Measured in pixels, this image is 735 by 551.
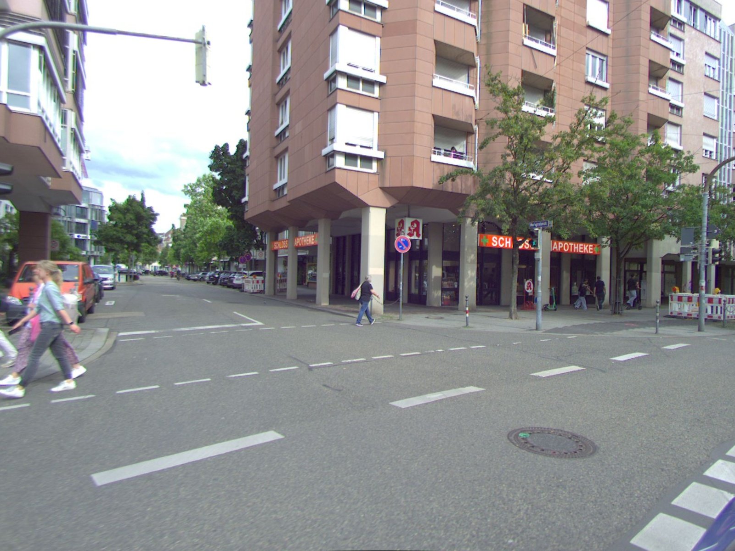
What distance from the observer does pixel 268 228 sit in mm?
31344

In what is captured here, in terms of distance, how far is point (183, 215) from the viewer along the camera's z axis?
7495cm

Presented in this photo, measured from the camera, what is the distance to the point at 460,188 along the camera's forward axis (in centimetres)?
1893

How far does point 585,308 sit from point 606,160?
7216mm

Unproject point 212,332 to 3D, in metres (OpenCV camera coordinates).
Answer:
(-3.95, 1.40, 11.78)

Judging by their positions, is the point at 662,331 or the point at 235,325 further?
the point at 662,331

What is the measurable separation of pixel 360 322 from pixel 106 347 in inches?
279

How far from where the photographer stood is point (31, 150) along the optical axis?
14426 mm

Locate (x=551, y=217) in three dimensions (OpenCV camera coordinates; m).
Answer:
(6.60, -2.01, 16.10)

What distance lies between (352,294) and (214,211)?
4999 cm

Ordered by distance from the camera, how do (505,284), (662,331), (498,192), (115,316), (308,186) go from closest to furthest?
(662,331), (115,316), (498,192), (308,186), (505,284)

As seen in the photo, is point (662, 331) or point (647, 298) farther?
point (647, 298)

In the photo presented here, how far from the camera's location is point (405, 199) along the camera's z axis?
61.6ft

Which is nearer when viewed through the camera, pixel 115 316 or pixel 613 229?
pixel 115 316

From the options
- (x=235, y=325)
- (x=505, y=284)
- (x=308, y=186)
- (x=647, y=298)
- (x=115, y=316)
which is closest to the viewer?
(x=235, y=325)

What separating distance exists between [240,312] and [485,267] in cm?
1350

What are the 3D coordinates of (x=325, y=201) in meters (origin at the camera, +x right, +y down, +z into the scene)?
(-1.93, -3.25, 20.91)

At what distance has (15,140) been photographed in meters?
13.5

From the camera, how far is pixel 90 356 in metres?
8.51

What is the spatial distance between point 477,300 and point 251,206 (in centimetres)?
1552

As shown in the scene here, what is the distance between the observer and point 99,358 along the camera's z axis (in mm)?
8365

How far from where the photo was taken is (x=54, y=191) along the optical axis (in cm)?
2218

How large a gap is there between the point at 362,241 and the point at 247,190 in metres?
15.5
